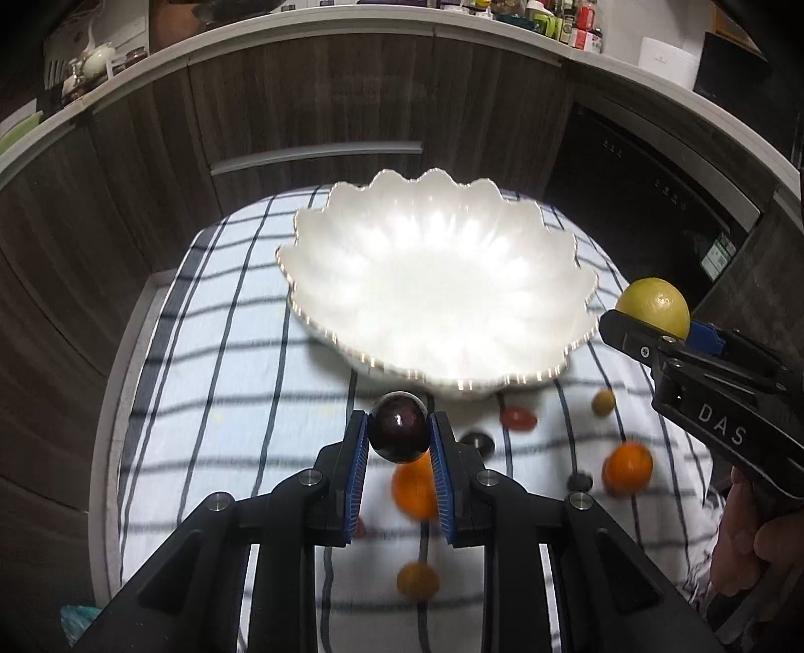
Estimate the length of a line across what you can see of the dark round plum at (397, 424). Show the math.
Physical size ≈ 2.8 cm
Endpoints: (393, 392), (402, 462)
Size in the image = √((402 − 393)² + (462 − 392)²) = 71 px
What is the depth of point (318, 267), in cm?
27.2
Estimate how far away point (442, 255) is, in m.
0.327
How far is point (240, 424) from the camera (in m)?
0.211
